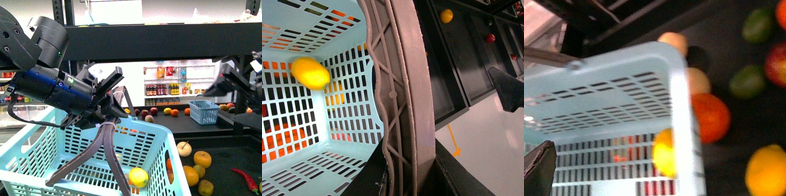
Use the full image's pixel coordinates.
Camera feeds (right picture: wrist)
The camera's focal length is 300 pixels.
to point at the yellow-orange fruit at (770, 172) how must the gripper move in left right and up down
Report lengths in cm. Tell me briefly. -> Roughly 16.6 cm right and 26.9 cm down.
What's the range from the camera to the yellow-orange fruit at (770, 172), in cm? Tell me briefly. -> The depth is 45.0 cm.
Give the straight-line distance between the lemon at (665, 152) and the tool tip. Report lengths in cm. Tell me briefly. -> Around 35.4 cm to the lemon at (665, 152).
